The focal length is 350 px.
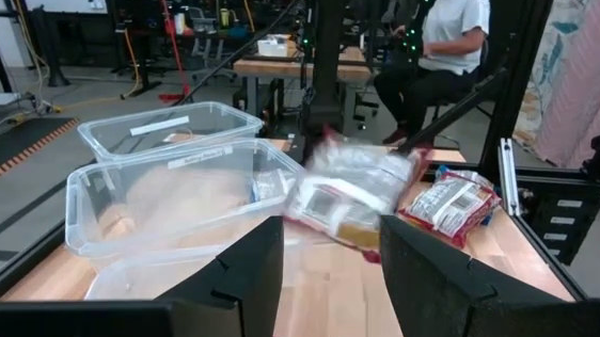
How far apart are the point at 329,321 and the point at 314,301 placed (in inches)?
1.42

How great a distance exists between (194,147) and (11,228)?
2.20 meters

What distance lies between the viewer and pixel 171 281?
0.30m

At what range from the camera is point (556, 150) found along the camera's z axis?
2757 mm

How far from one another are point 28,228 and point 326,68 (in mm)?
2228

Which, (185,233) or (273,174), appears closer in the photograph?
(185,233)

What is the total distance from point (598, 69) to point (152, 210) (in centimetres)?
306.6

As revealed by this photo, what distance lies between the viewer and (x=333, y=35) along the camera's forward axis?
60.4 cm

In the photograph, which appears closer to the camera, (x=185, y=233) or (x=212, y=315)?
(x=212, y=315)

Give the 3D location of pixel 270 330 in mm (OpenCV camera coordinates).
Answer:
(-7, 39, 82)

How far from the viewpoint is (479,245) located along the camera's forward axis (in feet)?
1.83

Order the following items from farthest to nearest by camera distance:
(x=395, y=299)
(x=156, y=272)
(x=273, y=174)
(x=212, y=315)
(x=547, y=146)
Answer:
(x=547, y=146)
(x=273, y=174)
(x=156, y=272)
(x=395, y=299)
(x=212, y=315)

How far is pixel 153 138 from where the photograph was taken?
62.6cm

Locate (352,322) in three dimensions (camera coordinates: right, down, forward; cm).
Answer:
(6.8, 19.9, 44.2)

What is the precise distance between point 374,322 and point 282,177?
0.754 ft

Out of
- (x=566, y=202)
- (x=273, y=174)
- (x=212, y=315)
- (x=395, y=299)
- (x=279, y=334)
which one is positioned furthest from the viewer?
(x=566, y=202)

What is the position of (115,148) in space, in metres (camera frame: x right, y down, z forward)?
(-0.316, -0.034, 0.589)

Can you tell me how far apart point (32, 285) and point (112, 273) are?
0.29 meters

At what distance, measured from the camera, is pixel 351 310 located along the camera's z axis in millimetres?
454

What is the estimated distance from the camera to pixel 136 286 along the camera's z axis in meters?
0.29

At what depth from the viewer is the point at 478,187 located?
612 millimetres

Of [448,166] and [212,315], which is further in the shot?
[448,166]

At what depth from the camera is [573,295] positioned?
459 mm
